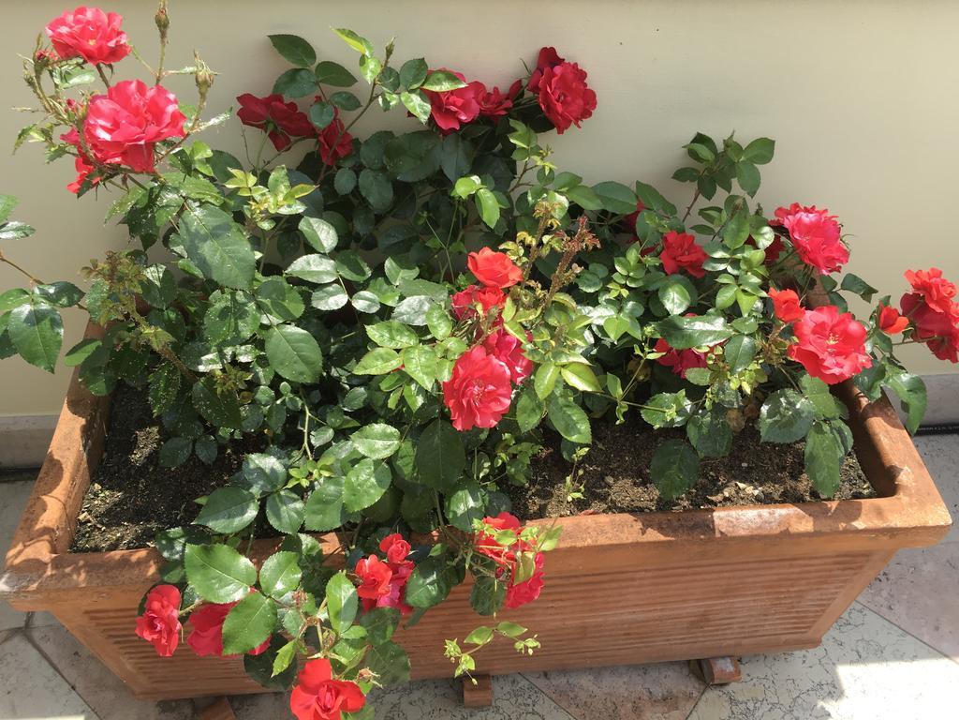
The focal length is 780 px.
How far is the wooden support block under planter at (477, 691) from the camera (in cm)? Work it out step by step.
Opposite edges: (478, 675), (478, 708)
True span ≈ 6.0 cm
Apparent span = 708 - 675 = 33 px
Depth = focal length * true span / apparent span = 780 * 6.0 / 33 = 141.8 cm
